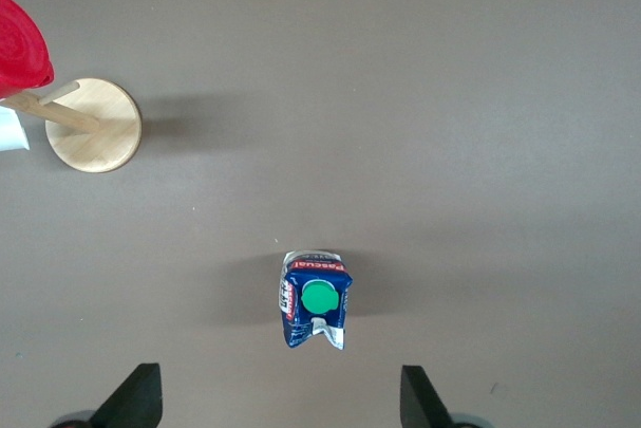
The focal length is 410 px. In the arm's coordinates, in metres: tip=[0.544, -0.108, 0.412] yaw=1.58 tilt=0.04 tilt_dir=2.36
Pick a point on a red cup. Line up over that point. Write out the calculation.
Red cup: at (5, 48)
Spot straight below the gripper: (290, 283)
Error right in the image: about -0.191 m
Error up in the image: about 0.188 m
Image right, in the arm's axes = (cos(yaw), sin(yaw)) = (cos(1.58), sin(1.58)) = (-0.009, 1.000)
Image up, in the arm's axes = (-sin(yaw), cos(yaw)) = (-1.000, -0.009)
Move = error right * image right + error up * image up = -0.191 * (-0.009, 1.000) + 0.188 * (-1.000, -0.009) = (-0.186, -0.193) m
Target = tip + move = (0.544, -0.108) + (-0.186, -0.193) = (0.358, -0.301) m
Length of the move = sqrt((-0.186)^2 + (-0.193)^2) = 0.268 m
Lined up before moving (within 0.02 m)? 0.268 >= 0.02, so no
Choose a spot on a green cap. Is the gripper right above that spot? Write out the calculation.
Green cap: at (320, 296)
Spot straight below the gripper: (290, 283)
Error right in the image: about 0.029 m
Error up in the image: about -0.012 m
Image right, in the arm's axes = (cos(yaw), sin(yaw)) = (cos(1.58), sin(1.58)) = (-0.009, 1.000)
Image up, in the arm's axes = (-sin(yaw), cos(yaw)) = (-1.000, -0.009)
Move = error right * image right + error up * image up = 0.029 * (-0.009, 1.000) + (-0.012) * (-1.000, -0.009) = (0.012, 0.029) m
Target = tip + move = (0.544, -0.108) + (0.012, 0.029) = (0.556, -0.079) m
Length of the move = sqrt(0.012^2 + 0.029^2) = 0.031 m
Lined up (within 0.02 m)? 0.031 >= 0.02, so no
